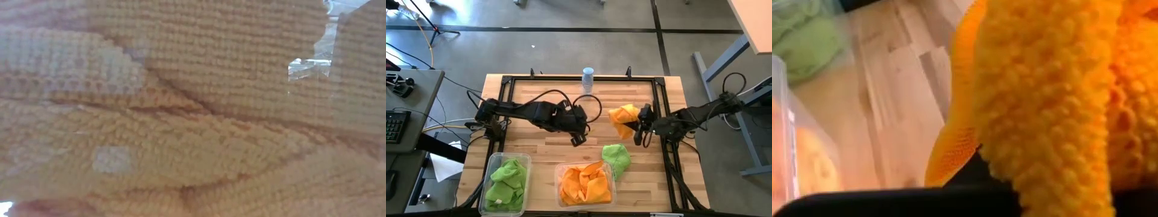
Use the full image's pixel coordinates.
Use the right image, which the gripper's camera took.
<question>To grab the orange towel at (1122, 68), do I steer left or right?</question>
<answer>right</answer>
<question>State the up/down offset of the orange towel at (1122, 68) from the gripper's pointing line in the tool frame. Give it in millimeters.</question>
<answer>up by 33 mm</answer>
